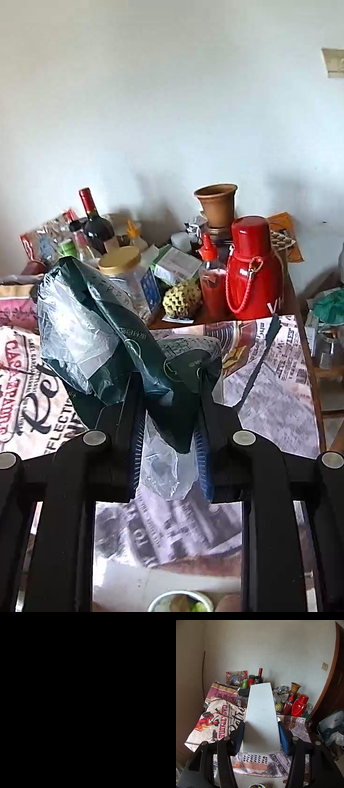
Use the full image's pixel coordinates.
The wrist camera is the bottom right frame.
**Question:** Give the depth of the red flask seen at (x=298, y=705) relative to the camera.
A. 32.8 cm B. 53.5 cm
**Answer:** B. 53.5 cm

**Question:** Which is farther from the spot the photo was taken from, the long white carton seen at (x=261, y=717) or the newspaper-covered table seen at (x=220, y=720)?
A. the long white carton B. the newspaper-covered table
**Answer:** B. the newspaper-covered table

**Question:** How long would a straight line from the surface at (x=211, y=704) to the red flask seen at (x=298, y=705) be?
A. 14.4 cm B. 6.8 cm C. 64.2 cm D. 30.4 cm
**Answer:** C. 64.2 cm

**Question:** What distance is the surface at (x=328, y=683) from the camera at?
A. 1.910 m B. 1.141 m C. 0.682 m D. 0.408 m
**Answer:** C. 0.682 m

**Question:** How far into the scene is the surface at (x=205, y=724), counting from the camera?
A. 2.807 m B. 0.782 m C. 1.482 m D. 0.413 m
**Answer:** D. 0.413 m

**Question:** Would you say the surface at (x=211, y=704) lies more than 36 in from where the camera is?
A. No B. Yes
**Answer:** A. No

